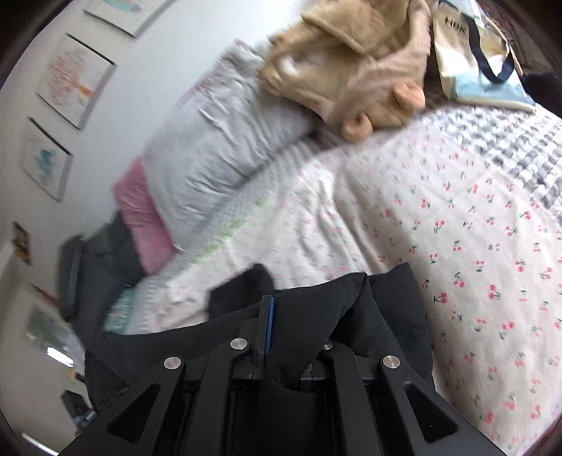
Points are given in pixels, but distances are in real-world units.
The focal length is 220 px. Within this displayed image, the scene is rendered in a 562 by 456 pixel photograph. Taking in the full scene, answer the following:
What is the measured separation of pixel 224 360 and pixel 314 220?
0.38 meters

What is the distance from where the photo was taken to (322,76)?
48.2 centimetres

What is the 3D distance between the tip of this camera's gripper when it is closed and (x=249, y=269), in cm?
35.9

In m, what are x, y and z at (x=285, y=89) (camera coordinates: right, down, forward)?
(0.005, -0.463, 0.538)

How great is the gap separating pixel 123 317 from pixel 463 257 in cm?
167.1

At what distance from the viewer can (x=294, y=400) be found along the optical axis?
66 mm

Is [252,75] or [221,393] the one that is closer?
[221,393]

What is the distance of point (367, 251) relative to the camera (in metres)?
0.32

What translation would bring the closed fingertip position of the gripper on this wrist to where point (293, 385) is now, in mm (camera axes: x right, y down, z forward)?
(3, 17, -60)

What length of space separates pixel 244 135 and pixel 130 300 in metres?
1.31

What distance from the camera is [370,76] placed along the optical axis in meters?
0.31

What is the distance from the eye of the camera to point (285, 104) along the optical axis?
0.63 metres

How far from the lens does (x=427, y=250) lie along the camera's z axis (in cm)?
22.5

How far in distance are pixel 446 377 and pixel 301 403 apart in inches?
7.68

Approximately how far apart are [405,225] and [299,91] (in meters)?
0.52

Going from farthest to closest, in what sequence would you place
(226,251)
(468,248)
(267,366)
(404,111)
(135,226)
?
(135,226) → (226,251) → (404,111) → (468,248) → (267,366)

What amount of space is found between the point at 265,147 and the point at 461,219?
0.66 metres

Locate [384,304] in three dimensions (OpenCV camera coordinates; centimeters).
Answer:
(9.8, 6.0, 19.0)

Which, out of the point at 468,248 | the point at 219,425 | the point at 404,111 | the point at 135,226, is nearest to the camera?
the point at 219,425

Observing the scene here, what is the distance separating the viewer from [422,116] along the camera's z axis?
32.6 cm

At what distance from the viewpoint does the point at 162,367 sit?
0.200 feet

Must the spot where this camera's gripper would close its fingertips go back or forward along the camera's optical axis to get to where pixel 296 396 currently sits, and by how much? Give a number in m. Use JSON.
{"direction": "back", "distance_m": 0.063}

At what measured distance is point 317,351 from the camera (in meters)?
0.08

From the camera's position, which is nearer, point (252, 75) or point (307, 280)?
point (307, 280)

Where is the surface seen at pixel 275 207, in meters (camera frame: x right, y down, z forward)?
(-0.020, -0.087, 0.529)

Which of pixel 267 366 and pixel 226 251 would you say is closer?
pixel 267 366

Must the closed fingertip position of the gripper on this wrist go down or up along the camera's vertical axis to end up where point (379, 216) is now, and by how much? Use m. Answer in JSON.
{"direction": "up", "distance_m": 0.077}
